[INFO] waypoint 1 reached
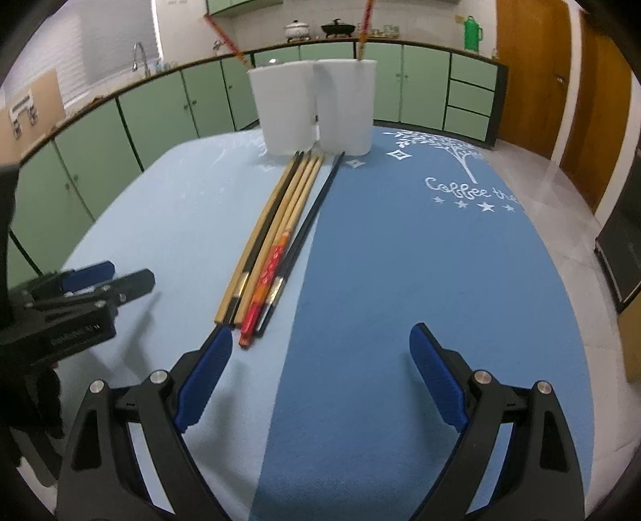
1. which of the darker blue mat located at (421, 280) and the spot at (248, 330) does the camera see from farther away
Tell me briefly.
Probably the darker blue mat located at (421, 280).
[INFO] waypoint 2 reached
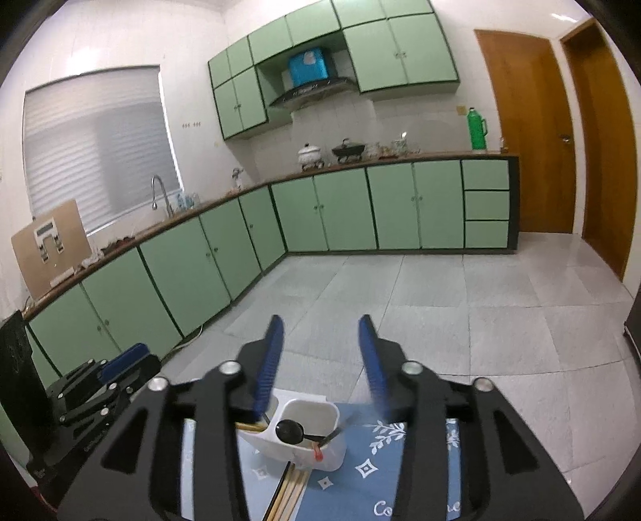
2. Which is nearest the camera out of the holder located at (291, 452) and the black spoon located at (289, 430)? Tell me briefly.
Pretty sure it's the black spoon.
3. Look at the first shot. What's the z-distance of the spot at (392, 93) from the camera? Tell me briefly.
Roughly 60.7 inches from the viewpoint.
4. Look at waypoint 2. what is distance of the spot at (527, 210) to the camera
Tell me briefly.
67.5 inches.
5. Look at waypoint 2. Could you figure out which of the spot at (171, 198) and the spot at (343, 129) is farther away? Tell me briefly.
The more distant is the spot at (343, 129).
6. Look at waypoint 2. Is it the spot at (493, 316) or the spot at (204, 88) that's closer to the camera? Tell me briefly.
Going with the spot at (493, 316).
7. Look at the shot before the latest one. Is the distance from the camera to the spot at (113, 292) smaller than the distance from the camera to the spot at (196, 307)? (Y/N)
Y
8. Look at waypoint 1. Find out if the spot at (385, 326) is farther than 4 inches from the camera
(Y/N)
Y
